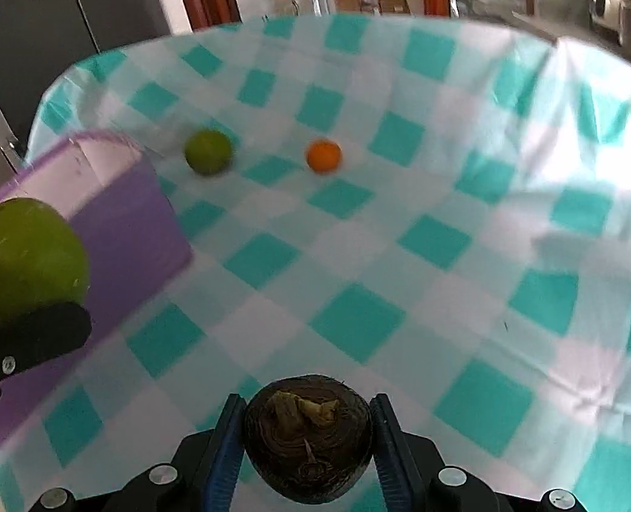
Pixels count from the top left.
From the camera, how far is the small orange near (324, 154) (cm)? 42.1 cm
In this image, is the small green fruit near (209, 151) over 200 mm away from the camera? yep
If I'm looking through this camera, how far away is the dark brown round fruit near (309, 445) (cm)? 9.6 cm
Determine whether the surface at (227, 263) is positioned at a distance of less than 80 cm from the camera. yep
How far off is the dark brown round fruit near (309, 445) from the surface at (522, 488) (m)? 0.172 m
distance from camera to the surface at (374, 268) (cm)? 31.7 cm
